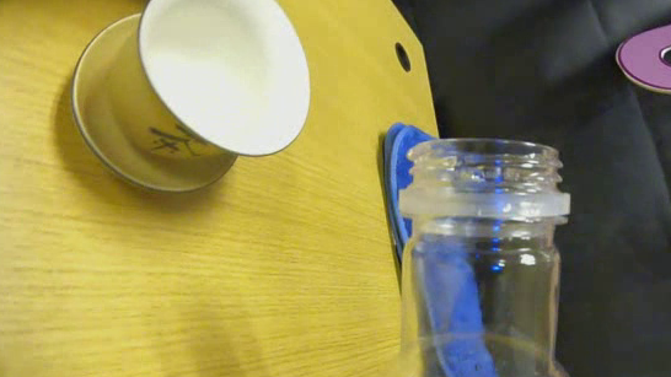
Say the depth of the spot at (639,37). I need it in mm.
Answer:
483 mm
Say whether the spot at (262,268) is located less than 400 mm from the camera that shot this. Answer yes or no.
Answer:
Yes
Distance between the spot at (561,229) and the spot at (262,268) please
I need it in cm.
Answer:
43.8 cm
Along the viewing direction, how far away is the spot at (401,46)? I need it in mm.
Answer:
644 mm
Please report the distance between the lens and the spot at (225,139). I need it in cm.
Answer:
14.6 cm
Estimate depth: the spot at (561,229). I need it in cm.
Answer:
48.1 cm
